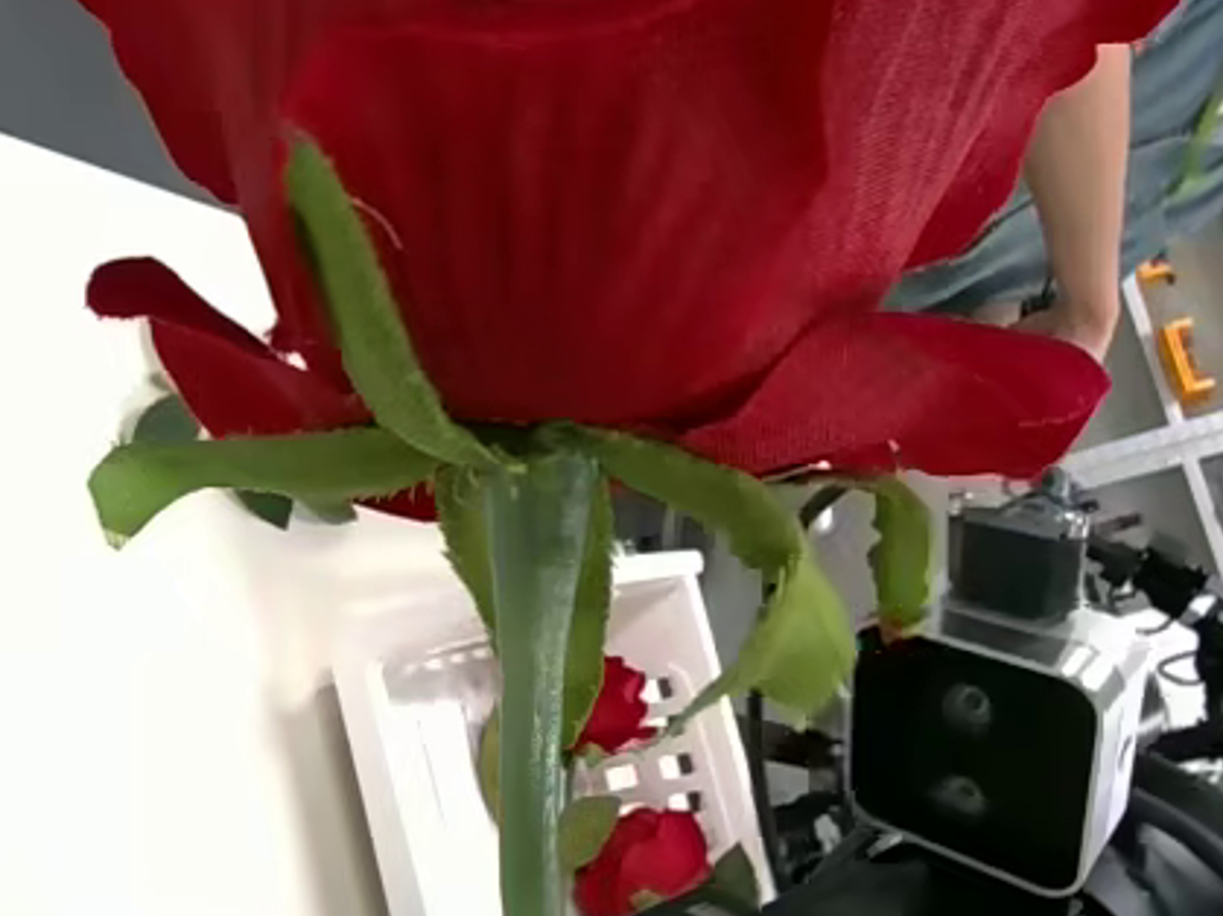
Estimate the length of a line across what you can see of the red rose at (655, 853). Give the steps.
True span ≈ 8.4 cm
Endpoints: (575, 885), (703, 834)
Span in pixels = sqrt((703 - 575)^2 + (885 - 834)^2) = 138 px
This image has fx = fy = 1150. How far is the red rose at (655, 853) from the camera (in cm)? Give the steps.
Depth = focal length * true span / span in pixels = 1150 * 8.4 / 138 = 70.0 cm
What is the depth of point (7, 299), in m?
0.474
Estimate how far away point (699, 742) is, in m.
0.743
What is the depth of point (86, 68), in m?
1.677
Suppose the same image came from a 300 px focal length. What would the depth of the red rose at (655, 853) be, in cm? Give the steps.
Depth = focal length * true span / span in pixels = 300 * 8.4 / 138 = 18.3 cm
